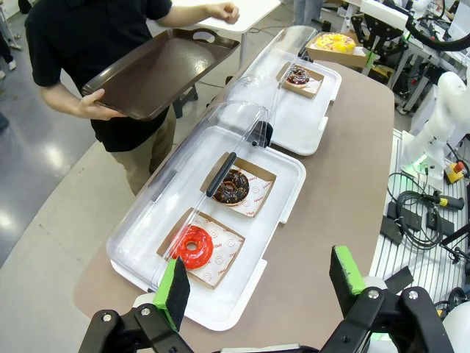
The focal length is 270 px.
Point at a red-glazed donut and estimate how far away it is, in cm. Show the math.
Position in the image: (194, 259)
Endpoints: (180, 241), (210, 257)
Size in the image = sqrt((210 - 180)**2 + (257 - 241)**2) = 34 px
Real size ~ 7.4 cm
Distance = focal length * real size / size in the image = 270 * 7.4 / 34 = 58.8 cm
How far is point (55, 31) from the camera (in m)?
0.50
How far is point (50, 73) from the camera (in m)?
0.58
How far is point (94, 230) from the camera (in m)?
1.48
